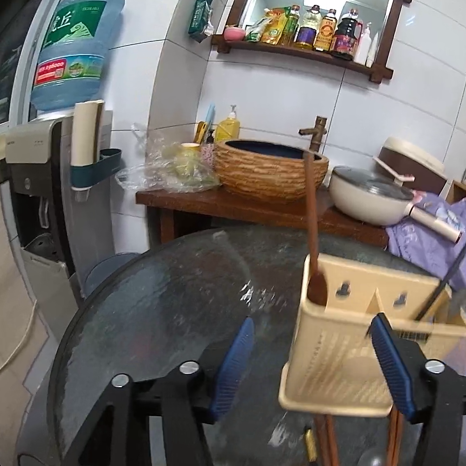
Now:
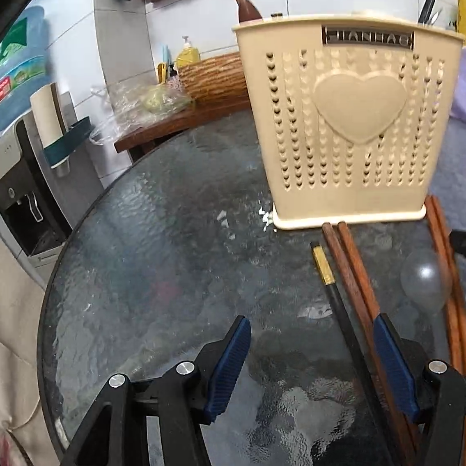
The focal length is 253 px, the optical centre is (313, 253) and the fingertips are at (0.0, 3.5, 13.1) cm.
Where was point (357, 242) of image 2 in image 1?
[336, 430]
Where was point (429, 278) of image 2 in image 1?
out of view
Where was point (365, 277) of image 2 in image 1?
[336, 459]
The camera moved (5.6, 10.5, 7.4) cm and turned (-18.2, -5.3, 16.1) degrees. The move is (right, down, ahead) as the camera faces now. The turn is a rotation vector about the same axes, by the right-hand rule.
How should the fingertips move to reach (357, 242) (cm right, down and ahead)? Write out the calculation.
Match in image 1: (336, 430)
Lens distortion: too large to triangulate
Depth by eye: about 19.2 cm
Right of the camera = (x - centre x) * depth / focal length = (357 - 313) * 19.2 / 253 = 3.3 cm
Down from the camera = (y - centre y) * depth / focal length = (242 - 253) * 19.2 / 253 = -0.8 cm
From the fingertips = (right, down, depth) - fingertips = (3.3, -0.8, 19.2) - (0.0, 3.5, 13.1) = (3.3, -4.3, 6.1) cm
Between the fingers? no
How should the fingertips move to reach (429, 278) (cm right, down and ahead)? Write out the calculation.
Match in image 1: out of view, so can't triangulate
Depth by eye: about 14.9 cm
Right of the camera: about 7.4 cm
Down from the camera: about 1.6 cm
From the fingertips = (right, down, depth) - fingertips = (7.4, 1.6, 14.9) - (0.0, 3.5, 13.1) = (7.4, -1.9, 1.8) cm
Between the fingers? no
